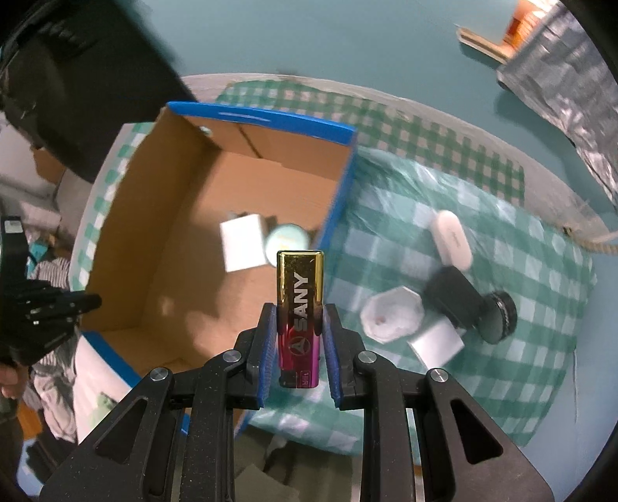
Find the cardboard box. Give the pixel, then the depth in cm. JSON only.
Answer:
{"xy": [151, 201], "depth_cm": 25.5}

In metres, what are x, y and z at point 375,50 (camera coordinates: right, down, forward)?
(0.185, -0.533, 0.457)

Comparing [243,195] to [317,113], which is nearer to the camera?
[243,195]

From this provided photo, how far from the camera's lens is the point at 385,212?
0.275m

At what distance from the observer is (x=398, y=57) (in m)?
0.452

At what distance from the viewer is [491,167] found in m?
0.580

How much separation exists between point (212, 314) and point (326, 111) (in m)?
0.682

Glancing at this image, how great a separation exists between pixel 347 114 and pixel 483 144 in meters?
0.467

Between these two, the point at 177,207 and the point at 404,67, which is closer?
the point at 177,207

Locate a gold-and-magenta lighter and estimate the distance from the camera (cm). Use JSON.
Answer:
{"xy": [299, 310], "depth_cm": 11.5}

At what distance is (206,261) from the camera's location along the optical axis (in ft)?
0.956

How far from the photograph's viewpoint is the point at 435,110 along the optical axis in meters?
0.584

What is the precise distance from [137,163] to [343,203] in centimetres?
23.9

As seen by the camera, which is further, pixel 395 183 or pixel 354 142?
pixel 395 183

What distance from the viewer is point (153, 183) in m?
0.247

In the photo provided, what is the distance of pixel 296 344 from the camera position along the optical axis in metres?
0.116

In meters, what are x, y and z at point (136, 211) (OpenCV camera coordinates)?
(-0.209, -0.049, 0.236)

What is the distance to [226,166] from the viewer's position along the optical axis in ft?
1.013

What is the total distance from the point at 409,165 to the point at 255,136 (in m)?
0.192

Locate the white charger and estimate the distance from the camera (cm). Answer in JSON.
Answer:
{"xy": [242, 243], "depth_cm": 25.8}
